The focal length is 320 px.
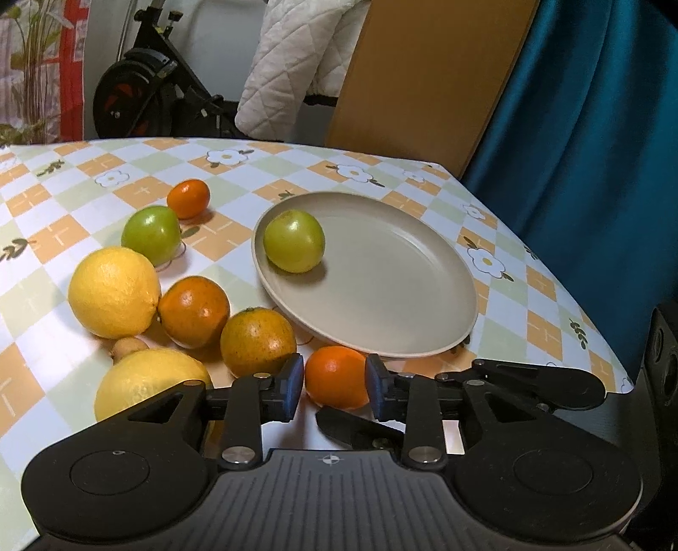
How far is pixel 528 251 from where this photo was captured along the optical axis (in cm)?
44.1

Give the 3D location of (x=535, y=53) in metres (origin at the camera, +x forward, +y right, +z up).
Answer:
(0.403, 0.408, 0.469)

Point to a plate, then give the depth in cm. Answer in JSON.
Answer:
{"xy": [407, 305], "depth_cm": 25.9}

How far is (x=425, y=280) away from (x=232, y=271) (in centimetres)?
17.2

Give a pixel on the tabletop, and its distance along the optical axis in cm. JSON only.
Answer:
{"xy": [382, 178], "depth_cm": 45.3}

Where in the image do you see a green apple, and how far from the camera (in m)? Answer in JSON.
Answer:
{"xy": [151, 234], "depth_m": 0.195}

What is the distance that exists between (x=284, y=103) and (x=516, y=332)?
0.731 m

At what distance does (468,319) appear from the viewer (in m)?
0.240

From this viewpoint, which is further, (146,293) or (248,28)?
(248,28)

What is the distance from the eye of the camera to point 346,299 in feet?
0.814

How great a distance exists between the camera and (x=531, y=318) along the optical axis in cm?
30.6

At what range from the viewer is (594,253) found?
0.400m

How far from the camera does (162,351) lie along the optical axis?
0.130 metres

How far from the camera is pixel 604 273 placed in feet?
1.249

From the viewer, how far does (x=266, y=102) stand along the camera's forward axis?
0.692m

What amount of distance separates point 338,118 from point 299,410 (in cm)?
61.9

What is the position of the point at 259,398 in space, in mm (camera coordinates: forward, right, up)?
(96, -23, -36)

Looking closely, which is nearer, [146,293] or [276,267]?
[146,293]

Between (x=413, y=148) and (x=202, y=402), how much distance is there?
67.5 centimetres

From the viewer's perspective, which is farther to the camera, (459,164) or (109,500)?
(459,164)

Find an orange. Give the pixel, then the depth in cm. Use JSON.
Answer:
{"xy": [335, 377], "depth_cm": 15.9}
